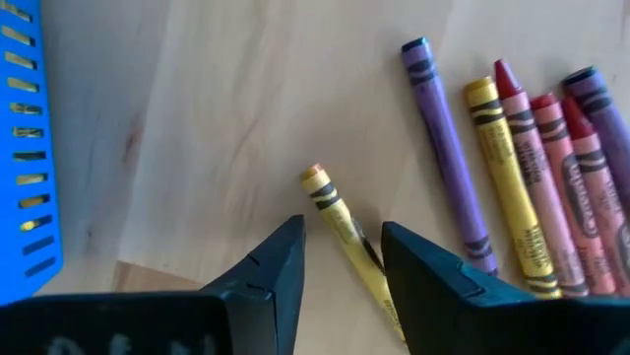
fingertip approach distance the yellow crayon @ (479, 90) ... 0.9 centimeters
fingertip approach distance the purple crayon @ (429, 95) ... 1.1 centimeters
fingertip approach distance the red-pink crayon @ (545, 105) ... 0.8 centimeters
lateral and vertical end effector move to the red-pink crayon @ (545, 105) ... 6.2 centimeters right and 4.2 centimeters up
